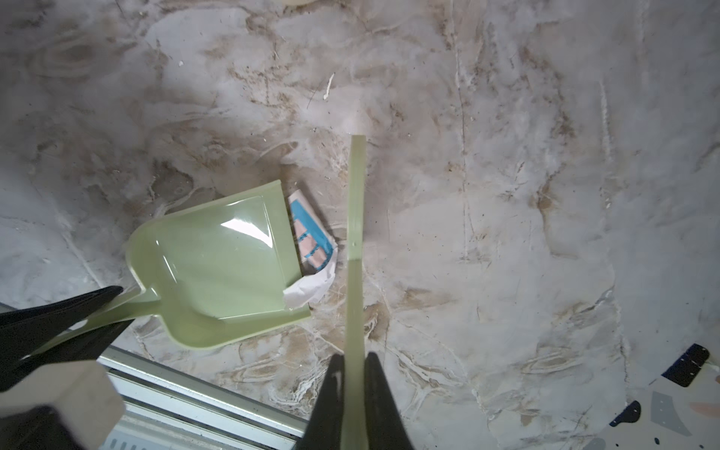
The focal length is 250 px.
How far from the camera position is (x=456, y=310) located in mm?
264

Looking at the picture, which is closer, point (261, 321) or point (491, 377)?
point (261, 321)

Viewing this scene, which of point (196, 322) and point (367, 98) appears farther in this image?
point (196, 322)

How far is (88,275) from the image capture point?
0.769 feet

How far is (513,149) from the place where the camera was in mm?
219

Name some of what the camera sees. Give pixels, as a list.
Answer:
- thin pale green sweeper blade (357, 214)

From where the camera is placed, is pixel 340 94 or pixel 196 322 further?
pixel 196 322

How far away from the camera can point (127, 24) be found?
18.1 centimetres

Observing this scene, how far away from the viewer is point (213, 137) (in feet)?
0.672

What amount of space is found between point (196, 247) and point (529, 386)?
0.388 metres

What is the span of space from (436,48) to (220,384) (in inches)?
14.58

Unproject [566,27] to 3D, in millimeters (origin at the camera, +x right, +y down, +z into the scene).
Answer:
(164, -141, 195)

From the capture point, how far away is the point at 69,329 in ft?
0.553

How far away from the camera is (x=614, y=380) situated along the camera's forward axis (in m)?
0.304

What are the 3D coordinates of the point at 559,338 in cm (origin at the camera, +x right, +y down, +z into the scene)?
(22.9, 12.0, 28.1)

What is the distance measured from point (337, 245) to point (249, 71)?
0.150m

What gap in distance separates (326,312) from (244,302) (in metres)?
0.080

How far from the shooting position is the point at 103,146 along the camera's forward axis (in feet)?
0.666
